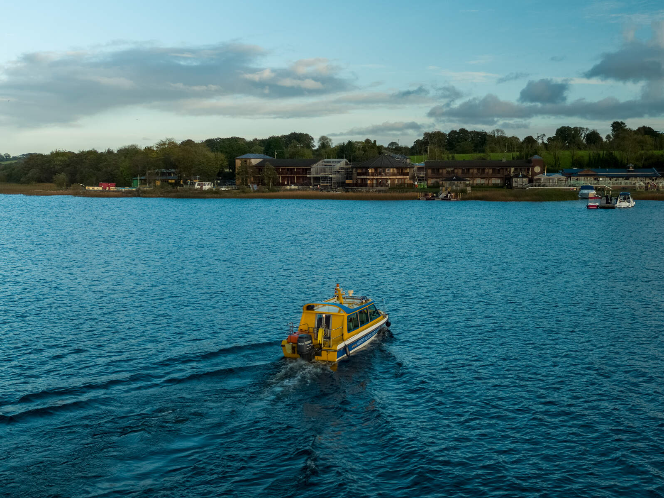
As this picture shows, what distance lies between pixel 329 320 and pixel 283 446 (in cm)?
1076

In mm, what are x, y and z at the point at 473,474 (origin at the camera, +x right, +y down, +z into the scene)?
(5254, 8398, 21848)

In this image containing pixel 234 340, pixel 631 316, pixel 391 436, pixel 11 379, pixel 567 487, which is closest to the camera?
pixel 567 487

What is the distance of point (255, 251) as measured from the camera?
7881 cm

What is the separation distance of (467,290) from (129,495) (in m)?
39.6

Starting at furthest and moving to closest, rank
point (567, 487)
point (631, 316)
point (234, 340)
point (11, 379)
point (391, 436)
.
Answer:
point (631, 316) > point (234, 340) > point (11, 379) > point (391, 436) > point (567, 487)

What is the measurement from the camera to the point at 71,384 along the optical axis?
29686 millimetres

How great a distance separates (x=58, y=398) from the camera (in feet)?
91.6

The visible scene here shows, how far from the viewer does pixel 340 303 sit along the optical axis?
119ft

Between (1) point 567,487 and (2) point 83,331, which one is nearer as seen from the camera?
(1) point 567,487

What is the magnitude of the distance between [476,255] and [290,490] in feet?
197

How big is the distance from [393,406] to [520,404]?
19.9 ft

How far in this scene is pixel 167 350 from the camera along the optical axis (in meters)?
35.3

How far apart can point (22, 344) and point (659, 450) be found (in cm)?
3489

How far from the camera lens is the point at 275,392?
28.6 meters

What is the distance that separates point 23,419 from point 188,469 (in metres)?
9.17

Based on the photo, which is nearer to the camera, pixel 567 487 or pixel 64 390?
pixel 567 487

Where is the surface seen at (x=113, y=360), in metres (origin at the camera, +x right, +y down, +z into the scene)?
(-12.16, 6.20, 33.54)

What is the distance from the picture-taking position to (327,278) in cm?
5777

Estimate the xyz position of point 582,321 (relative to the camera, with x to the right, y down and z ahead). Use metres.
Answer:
(18.51, 5.37, 43.24)

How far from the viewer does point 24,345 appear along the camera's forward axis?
36.6 metres

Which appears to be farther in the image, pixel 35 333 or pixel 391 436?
pixel 35 333

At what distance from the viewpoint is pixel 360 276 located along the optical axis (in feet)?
195
